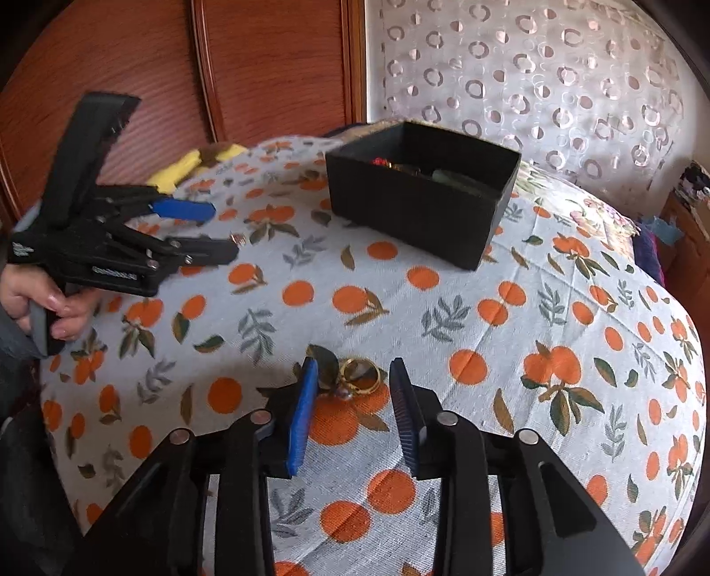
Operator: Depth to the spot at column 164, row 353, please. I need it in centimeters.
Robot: 14.3 cm
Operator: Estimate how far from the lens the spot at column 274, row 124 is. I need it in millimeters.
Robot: 855 mm
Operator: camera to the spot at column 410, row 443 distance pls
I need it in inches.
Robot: 2.9 in
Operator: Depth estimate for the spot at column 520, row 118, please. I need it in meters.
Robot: 1.287 m
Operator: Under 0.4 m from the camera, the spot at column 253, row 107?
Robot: no
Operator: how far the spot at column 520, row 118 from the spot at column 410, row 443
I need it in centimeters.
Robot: 207.9 cm
